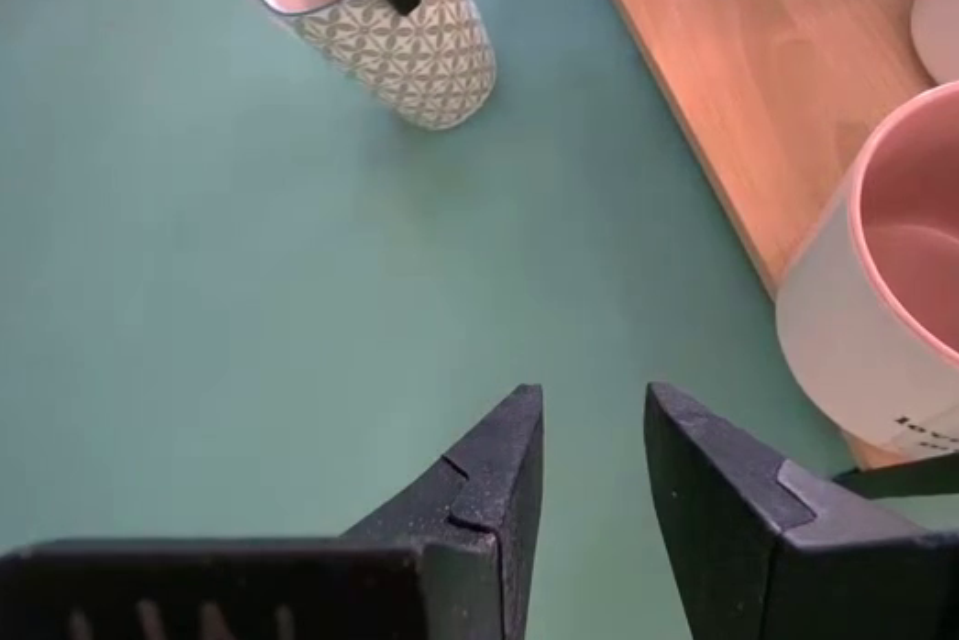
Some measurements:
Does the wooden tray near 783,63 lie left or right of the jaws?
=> right
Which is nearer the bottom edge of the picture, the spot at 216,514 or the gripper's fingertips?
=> the spot at 216,514
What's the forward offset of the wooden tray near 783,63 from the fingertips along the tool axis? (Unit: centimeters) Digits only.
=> 22.6
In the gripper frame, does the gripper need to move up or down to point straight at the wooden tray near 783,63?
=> up
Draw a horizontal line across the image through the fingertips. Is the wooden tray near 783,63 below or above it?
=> above
